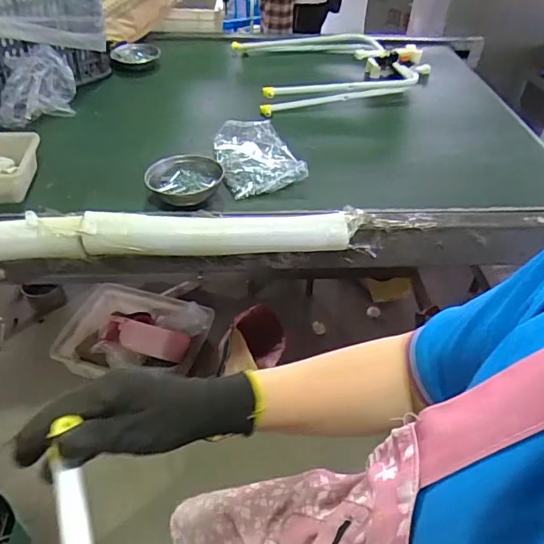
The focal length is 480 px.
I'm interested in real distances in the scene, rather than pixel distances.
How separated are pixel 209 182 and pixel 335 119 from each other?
0.512 metres

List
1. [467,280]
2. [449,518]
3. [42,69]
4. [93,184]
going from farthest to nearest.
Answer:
[467,280]
[42,69]
[93,184]
[449,518]

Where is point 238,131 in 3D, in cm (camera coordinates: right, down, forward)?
(-8.1, -34.4, 118.5)

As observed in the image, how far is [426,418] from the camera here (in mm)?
239

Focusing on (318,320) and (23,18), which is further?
(318,320)

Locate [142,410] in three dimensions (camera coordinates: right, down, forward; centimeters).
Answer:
(-9.5, 10.2, 35.3)

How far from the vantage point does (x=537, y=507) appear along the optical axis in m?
0.186

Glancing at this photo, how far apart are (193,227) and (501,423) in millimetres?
739

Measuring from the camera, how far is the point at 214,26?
1.920m

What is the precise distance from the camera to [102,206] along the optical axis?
36.54 inches

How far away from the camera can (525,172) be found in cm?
125.1

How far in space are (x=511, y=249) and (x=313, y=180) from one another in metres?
0.447

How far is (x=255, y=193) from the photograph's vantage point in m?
1.028

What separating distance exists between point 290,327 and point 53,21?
127.7 cm

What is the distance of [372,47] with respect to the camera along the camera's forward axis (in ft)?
5.498

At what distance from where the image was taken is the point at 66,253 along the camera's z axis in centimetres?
88.4

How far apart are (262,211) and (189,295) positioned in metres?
1.139

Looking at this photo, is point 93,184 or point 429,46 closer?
point 93,184

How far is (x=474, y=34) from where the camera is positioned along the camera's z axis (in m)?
1.998

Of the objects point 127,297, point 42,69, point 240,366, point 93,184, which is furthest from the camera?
point 127,297

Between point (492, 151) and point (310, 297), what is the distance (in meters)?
0.963

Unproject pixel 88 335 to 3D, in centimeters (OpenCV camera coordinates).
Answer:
(-66.9, 23.0, 175.4)
